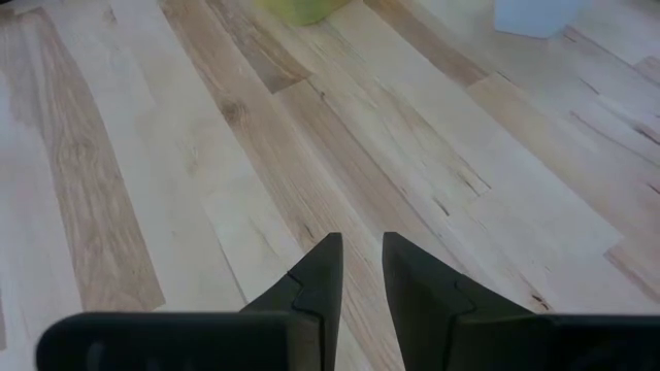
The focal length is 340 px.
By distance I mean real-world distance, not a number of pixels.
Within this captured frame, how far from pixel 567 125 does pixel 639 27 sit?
0.465 feet

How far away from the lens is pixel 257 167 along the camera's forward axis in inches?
9.71

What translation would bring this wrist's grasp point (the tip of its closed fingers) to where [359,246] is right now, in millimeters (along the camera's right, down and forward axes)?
(7, 19, 105)

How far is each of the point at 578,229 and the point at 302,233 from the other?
0.177 metres

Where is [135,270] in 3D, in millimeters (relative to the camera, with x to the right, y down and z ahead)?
(-127, 53, 215)

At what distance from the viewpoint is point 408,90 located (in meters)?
0.274

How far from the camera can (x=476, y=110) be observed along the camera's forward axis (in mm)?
261

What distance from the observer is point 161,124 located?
271 millimetres

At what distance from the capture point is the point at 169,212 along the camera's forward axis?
0.233 metres

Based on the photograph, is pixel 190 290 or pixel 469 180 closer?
pixel 190 290

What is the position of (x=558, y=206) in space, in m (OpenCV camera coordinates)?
(0.150, 0.012, 0.220)

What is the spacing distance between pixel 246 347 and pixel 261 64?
11.64 inches

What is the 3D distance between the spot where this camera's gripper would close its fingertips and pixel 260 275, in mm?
120

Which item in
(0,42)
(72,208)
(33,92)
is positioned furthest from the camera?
(0,42)

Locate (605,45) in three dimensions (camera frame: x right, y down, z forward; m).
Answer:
(0.236, -0.123, 0.286)

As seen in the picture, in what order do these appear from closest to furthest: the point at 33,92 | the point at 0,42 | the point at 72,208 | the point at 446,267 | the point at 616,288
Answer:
the point at 446,267
the point at 616,288
the point at 72,208
the point at 33,92
the point at 0,42

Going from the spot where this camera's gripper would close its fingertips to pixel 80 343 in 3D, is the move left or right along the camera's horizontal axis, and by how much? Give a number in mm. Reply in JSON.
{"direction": "left", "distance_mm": 38}

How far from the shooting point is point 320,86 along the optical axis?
11.06 inches

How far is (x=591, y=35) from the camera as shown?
29.3cm

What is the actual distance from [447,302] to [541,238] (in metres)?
0.185

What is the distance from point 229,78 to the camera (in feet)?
0.955

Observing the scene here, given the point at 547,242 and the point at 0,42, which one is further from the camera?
the point at 0,42

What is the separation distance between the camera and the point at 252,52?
0.305 meters

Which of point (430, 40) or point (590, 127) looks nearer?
point (590, 127)

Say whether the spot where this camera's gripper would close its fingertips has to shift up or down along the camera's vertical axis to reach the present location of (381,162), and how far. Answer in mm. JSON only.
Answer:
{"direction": "up", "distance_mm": 37}

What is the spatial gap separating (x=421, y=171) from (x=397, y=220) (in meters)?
0.042

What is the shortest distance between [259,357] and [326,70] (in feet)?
0.917
